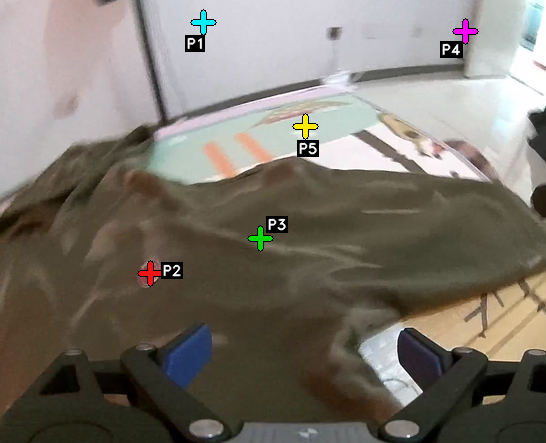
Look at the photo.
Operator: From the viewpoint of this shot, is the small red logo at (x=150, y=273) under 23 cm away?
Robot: nope
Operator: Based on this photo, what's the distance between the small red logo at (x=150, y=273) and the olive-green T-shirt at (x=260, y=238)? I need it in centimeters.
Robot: I get 11.7 cm.
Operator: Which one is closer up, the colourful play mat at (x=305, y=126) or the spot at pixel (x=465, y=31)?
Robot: Should be the colourful play mat at (x=305, y=126).
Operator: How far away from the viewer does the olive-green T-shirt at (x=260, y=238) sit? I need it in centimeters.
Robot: 33.5 cm from the camera.
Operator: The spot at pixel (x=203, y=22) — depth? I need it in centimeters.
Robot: About 123.1 cm.
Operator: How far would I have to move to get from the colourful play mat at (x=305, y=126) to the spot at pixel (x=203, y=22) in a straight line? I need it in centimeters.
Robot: Straight line: 101.9 cm.
